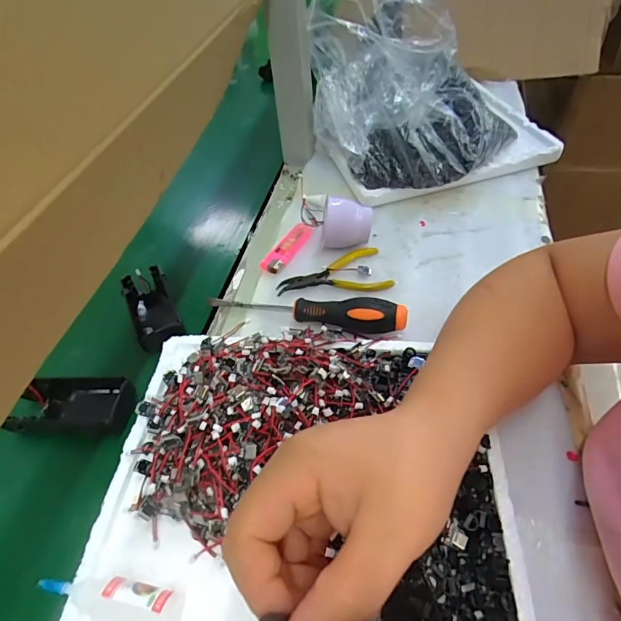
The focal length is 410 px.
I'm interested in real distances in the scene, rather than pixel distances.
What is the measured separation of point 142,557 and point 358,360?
20.4 centimetres

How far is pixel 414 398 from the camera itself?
0.23 m

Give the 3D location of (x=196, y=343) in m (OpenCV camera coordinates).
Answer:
(-0.103, 0.030, 0.370)

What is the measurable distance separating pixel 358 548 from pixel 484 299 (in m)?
0.20

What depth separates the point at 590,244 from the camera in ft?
1.02

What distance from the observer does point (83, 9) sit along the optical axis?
0.46 m

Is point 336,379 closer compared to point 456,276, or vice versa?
point 336,379

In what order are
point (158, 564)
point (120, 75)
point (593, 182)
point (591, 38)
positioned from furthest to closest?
1. point (593, 182)
2. point (591, 38)
3. point (120, 75)
4. point (158, 564)

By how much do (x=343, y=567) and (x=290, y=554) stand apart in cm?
4.2

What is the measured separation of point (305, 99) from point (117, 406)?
1.409ft

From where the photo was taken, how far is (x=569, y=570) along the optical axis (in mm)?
260

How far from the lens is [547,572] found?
10.25 inches

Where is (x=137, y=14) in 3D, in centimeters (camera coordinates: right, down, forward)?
(-19.4, -33.2, 46.1)

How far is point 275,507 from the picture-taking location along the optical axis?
160 mm

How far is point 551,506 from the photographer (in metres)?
0.28

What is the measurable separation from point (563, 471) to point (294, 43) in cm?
50.6

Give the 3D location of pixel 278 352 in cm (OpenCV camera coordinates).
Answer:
(-2.6, 3.4, 32.7)

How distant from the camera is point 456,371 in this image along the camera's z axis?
0.795 ft

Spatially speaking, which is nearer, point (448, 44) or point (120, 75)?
point (448, 44)

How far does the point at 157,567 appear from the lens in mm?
264

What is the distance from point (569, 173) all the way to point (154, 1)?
0.98m

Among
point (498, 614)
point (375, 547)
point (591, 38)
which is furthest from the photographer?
point (591, 38)

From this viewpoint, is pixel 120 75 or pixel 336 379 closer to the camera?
pixel 336 379
